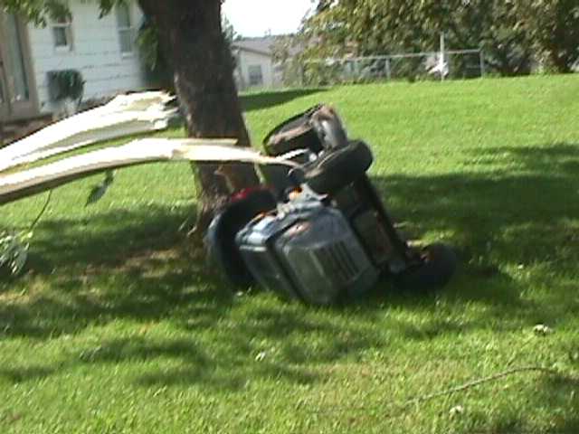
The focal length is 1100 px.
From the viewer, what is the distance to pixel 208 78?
7777 millimetres

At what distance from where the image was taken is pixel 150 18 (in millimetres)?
8383

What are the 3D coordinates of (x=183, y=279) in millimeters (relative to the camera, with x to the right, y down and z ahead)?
(-700, 414, 7219)

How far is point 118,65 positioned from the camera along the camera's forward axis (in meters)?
25.2

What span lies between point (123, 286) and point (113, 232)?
6.45 ft

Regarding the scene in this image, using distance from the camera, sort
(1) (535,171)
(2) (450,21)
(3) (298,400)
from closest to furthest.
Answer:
(3) (298,400) < (1) (535,171) < (2) (450,21)

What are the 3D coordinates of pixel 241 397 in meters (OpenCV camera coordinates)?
(-0.22, 0.82, 4.96)

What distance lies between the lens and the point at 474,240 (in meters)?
7.61

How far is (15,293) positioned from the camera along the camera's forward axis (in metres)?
7.25

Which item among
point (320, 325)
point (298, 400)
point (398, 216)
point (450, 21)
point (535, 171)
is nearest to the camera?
point (298, 400)

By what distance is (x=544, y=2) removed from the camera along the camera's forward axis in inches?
888

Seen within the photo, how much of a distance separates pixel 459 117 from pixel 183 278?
972 cm

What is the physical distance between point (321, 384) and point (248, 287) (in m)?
1.72

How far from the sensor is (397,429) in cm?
450

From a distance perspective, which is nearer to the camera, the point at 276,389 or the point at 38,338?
the point at 276,389

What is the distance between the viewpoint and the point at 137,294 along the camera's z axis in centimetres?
699

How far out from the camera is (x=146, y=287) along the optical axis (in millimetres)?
7117

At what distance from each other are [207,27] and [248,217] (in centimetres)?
176

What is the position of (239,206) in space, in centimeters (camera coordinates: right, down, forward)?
(-31, -6, 671)

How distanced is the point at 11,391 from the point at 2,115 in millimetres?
15287

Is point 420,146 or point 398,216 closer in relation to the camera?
point 398,216

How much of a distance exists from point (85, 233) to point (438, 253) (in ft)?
12.4

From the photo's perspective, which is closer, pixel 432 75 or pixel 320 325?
pixel 320 325
